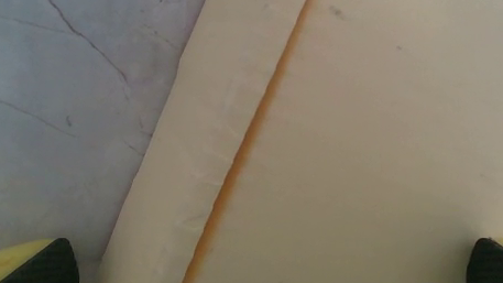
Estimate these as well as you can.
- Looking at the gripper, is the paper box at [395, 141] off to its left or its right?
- right
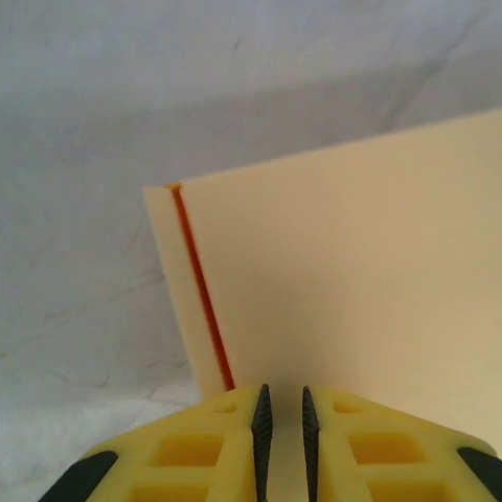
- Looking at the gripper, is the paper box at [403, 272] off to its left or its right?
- right
